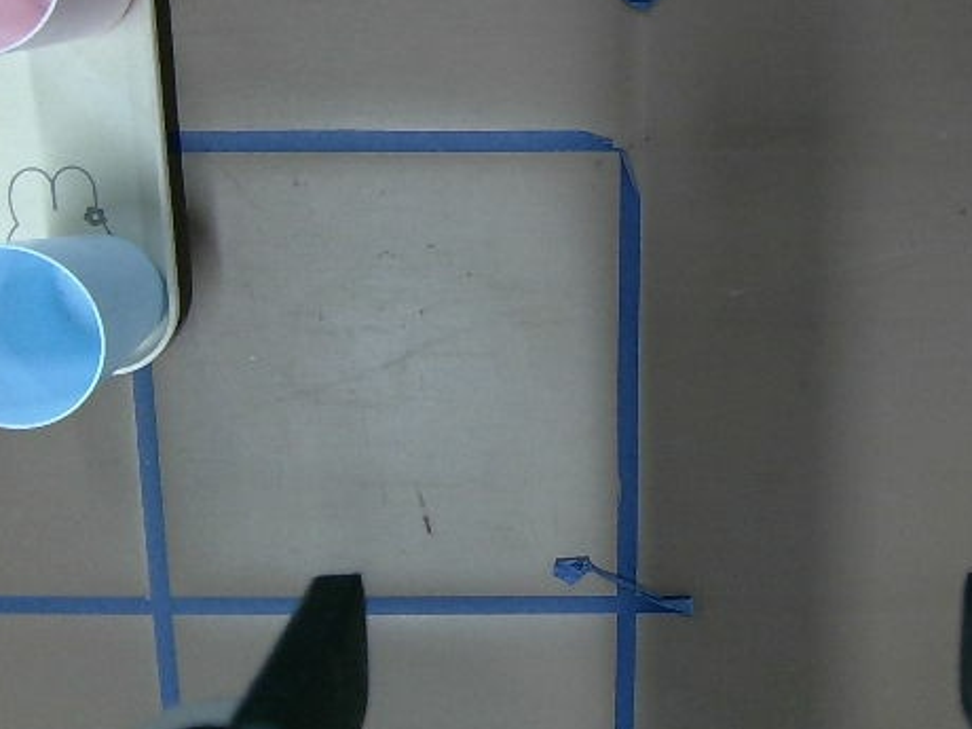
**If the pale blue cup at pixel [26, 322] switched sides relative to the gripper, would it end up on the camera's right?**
yes

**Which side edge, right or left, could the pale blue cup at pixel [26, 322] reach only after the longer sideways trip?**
right

